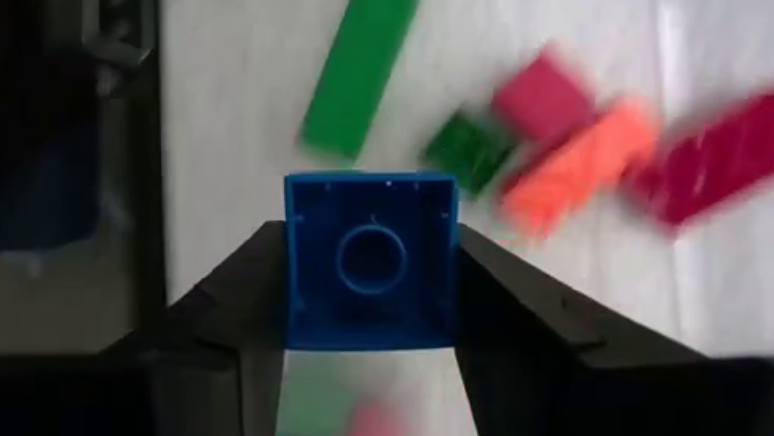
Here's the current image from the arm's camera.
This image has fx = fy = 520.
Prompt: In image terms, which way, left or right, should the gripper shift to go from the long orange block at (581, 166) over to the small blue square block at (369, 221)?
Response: left

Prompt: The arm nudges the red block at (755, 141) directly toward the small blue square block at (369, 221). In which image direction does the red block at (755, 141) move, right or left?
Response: left

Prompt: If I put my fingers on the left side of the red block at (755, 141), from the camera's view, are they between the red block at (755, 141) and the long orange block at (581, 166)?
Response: yes

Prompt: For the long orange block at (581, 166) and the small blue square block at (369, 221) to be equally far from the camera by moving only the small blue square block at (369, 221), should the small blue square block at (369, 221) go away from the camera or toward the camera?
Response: away from the camera

